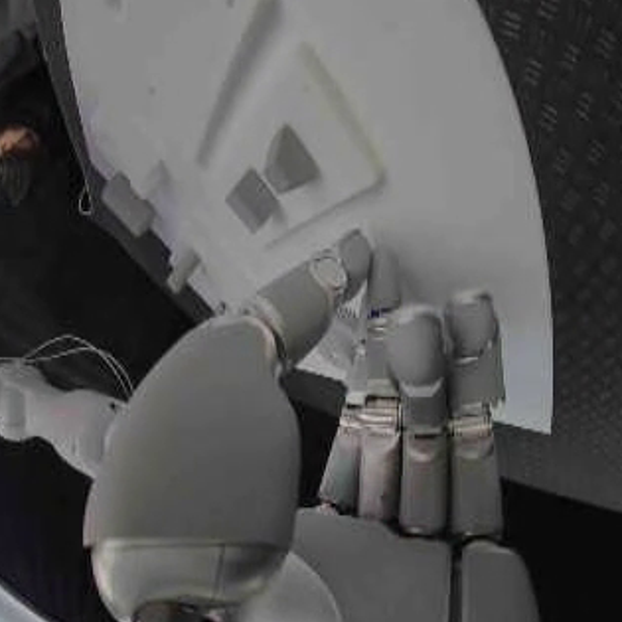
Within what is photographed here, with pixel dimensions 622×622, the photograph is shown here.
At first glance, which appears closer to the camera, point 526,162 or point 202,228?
point 526,162

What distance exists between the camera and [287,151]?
10.1 centimetres

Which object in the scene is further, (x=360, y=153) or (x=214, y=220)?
(x=214, y=220)

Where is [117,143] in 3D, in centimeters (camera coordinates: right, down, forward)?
(-17.1, -12.7, 18.8)

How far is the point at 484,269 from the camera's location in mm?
103

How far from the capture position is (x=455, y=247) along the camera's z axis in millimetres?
106

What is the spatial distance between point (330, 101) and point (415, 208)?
4.9 cm

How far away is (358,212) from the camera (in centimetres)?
12.5

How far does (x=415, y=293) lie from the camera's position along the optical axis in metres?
0.137

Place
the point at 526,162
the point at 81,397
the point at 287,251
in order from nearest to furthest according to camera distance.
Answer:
the point at 526,162 → the point at 287,251 → the point at 81,397

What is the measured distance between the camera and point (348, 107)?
0.303ft

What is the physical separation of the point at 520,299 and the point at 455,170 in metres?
0.055

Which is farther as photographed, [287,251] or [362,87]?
[287,251]

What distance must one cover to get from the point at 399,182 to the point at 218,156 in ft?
0.359

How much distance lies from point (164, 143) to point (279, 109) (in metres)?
0.113

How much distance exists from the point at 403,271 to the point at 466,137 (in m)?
0.065

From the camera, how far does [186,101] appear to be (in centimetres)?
12.2

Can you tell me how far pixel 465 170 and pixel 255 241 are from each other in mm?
136

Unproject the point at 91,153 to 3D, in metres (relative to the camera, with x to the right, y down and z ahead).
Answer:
(-0.277, -0.173, 0.255)

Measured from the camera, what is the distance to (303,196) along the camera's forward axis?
0.414ft

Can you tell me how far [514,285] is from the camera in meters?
0.097

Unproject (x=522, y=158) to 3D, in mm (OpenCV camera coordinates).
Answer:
(69, -43, 68)

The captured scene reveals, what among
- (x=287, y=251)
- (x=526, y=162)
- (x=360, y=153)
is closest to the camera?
(x=526, y=162)
